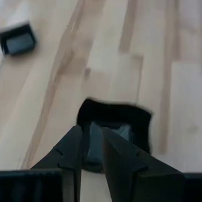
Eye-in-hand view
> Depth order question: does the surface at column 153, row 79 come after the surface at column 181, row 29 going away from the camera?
No.
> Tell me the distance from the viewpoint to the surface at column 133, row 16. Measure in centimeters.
35
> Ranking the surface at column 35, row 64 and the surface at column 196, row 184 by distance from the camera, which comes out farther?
surface at column 35, row 64
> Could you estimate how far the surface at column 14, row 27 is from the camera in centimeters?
31
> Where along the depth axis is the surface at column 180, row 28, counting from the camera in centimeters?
34
